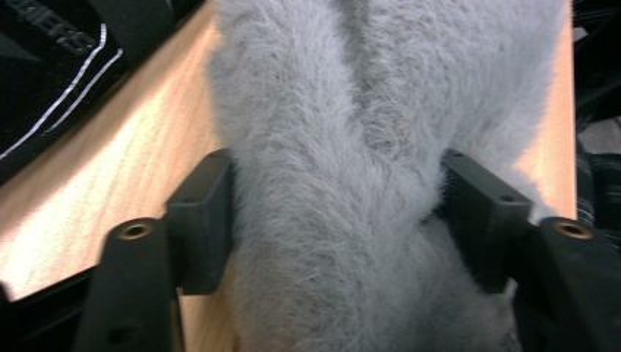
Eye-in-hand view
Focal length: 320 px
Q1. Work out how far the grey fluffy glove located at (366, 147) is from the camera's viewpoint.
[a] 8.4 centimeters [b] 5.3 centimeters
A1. [a]

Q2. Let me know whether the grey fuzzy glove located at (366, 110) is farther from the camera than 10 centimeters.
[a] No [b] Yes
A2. [a]

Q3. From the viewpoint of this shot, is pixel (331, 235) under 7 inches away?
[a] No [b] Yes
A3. [b]

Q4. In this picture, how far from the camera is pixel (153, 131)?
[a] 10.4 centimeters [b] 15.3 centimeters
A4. [a]

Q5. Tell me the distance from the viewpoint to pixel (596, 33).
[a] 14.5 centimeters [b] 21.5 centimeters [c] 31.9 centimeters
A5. [c]

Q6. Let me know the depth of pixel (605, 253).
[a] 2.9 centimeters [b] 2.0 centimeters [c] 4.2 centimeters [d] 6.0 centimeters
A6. [d]

